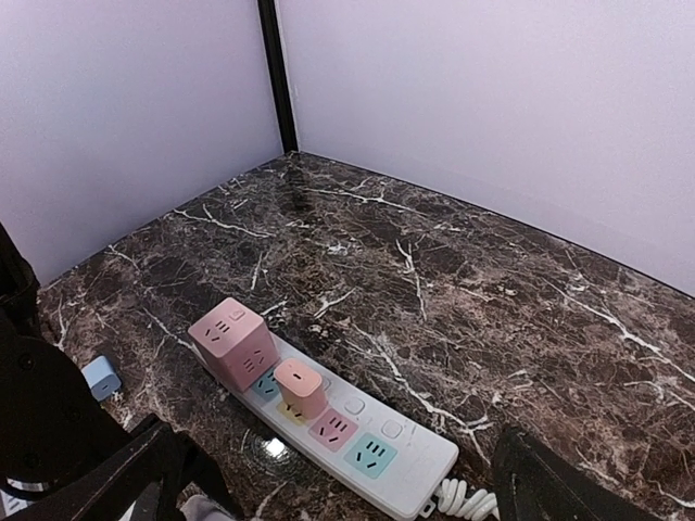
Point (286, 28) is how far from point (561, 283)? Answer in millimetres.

About 795 mm.

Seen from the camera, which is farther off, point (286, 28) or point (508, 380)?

Point (286, 28).

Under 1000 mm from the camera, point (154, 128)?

Yes.

